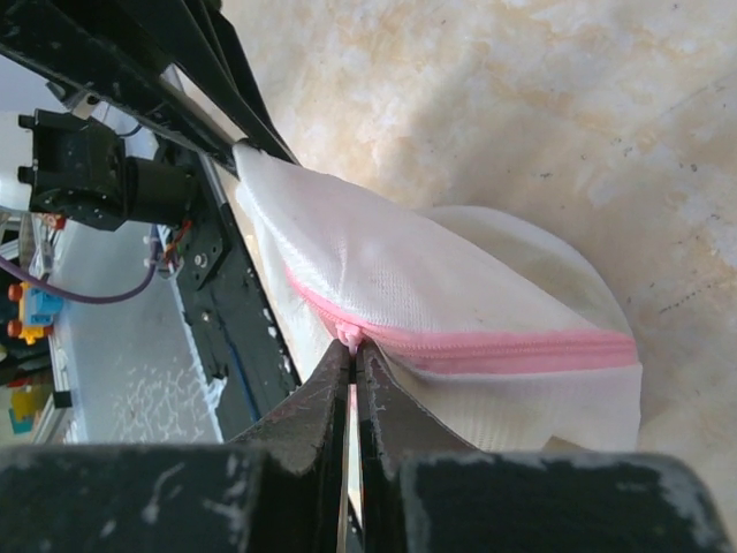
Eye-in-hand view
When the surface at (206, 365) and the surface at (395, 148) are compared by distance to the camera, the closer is the surface at (395, 148).
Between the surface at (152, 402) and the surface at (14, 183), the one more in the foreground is the surface at (14, 183).
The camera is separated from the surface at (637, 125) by 21.9 cm.
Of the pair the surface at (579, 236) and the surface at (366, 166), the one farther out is the surface at (366, 166).
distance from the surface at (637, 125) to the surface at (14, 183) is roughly 42.8 cm
